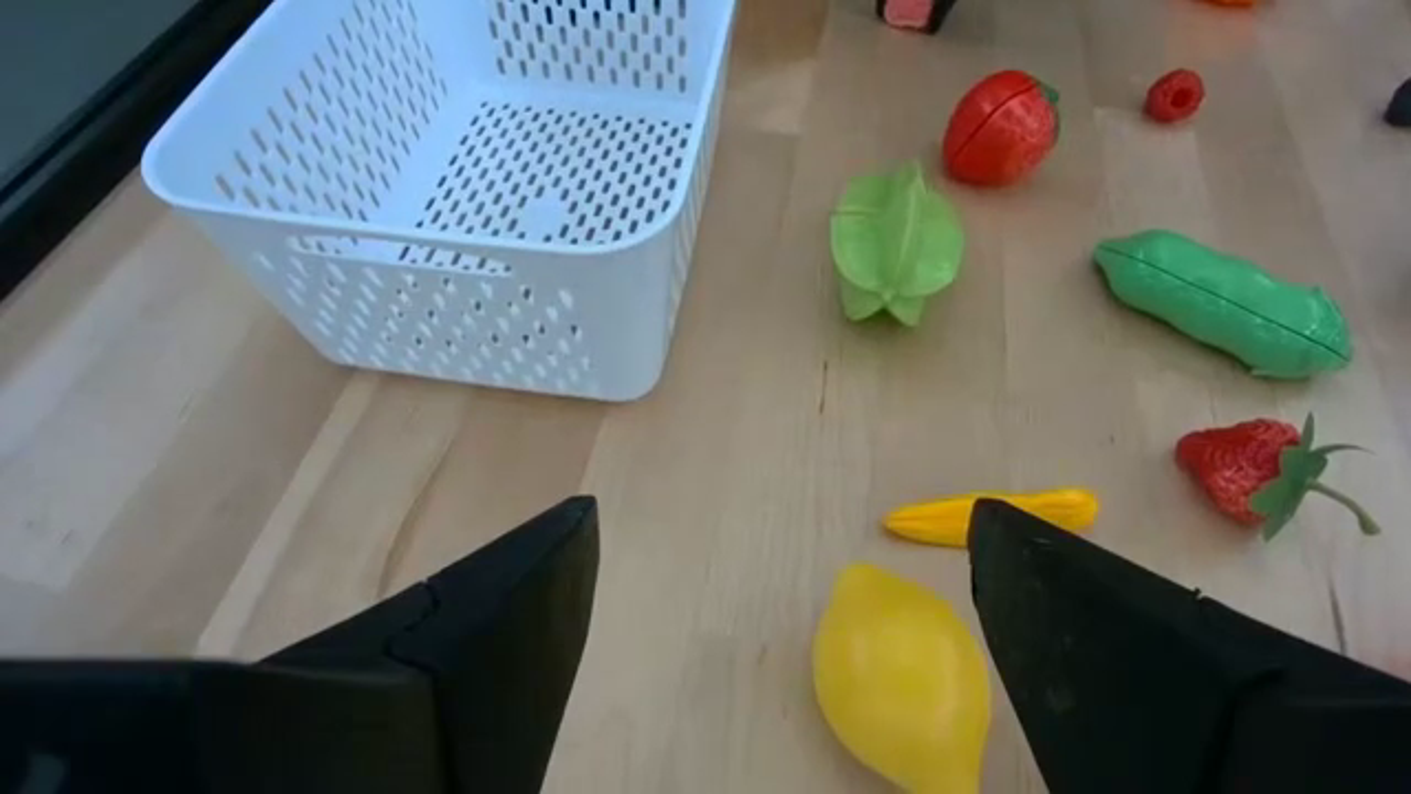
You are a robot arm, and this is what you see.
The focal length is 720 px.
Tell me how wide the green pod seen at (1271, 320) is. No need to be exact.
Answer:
That'd be about 3 centimeters.
